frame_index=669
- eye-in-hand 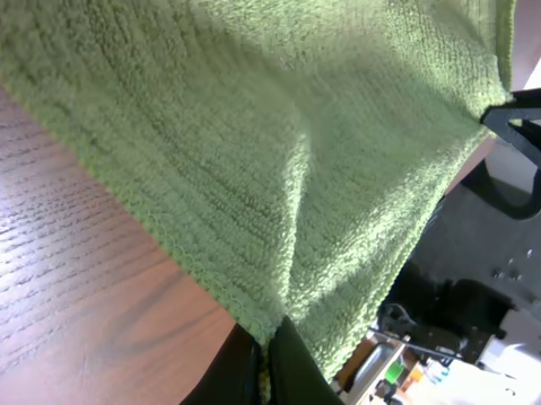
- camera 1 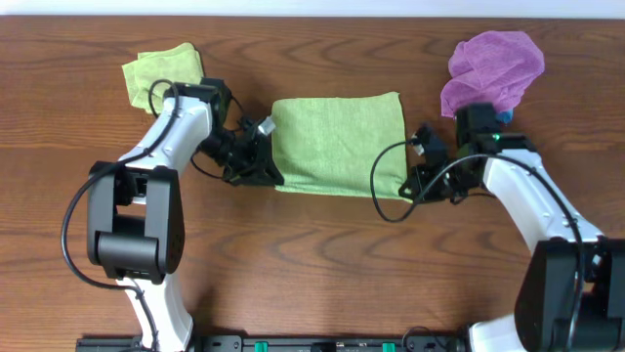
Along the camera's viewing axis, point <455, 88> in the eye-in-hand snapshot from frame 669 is 206 millimetres out.
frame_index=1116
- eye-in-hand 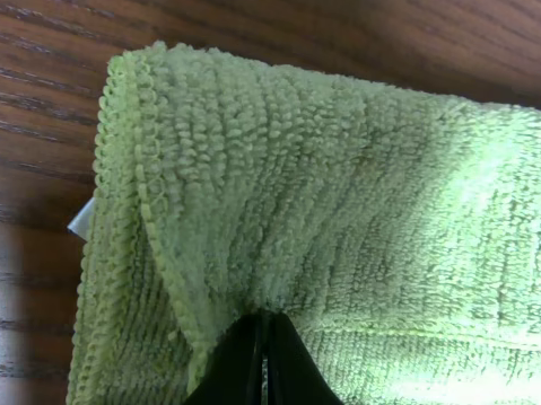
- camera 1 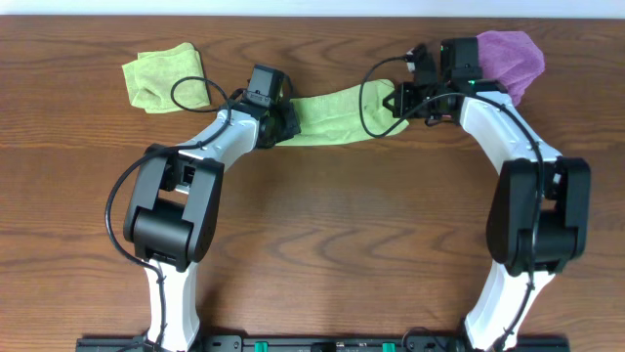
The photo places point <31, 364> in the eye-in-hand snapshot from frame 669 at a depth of 163 millimetres.
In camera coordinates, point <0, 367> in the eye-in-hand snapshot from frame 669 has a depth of 151 millimetres.
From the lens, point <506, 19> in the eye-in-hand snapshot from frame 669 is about 224 millimetres away.
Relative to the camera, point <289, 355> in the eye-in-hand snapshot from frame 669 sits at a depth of 69 millimetres.
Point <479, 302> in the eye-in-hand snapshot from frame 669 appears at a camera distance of 440 millimetres.
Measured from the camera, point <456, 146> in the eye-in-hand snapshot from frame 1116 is 99 millimetres away.
